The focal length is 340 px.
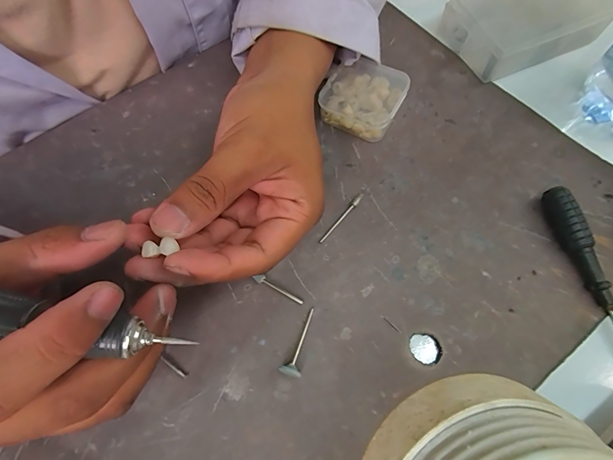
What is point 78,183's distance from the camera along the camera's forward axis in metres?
0.24

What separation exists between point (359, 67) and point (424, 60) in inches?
2.43

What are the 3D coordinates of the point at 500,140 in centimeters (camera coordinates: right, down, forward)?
(14.6, -6.7, 25.5)

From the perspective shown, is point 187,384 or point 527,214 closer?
point 187,384

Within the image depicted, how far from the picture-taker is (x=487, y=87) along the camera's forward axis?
278 mm

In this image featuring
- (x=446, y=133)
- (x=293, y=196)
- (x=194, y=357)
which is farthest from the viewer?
(x=446, y=133)

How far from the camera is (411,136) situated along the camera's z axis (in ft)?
0.86

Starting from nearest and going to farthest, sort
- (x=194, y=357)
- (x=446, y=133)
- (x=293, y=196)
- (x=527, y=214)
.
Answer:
1. (x=293, y=196)
2. (x=194, y=357)
3. (x=527, y=214)
4. (x=446, y=133)

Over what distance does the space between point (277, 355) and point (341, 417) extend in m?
0.05

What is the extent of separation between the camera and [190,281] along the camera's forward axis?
15.9 cm

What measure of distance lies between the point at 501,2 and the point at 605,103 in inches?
4.29

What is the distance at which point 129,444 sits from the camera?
18.3 centimetres

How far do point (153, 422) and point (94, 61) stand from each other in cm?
24.0

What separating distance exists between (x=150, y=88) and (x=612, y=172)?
34.6cm

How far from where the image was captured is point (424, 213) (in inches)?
9.14

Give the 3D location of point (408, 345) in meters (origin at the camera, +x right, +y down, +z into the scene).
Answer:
(0.060, 0.068, 0.200)

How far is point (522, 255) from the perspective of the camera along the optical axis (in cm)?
21.9

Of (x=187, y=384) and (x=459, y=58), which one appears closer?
(x=187, y=384)

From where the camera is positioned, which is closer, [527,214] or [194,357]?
[194,357]

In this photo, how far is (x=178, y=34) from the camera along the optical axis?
26.0 cm

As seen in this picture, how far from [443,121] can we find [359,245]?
0.13 metres

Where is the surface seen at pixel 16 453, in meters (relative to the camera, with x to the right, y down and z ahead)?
(-0.156, 0.120, 0.182)

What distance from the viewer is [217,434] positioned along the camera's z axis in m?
0.18
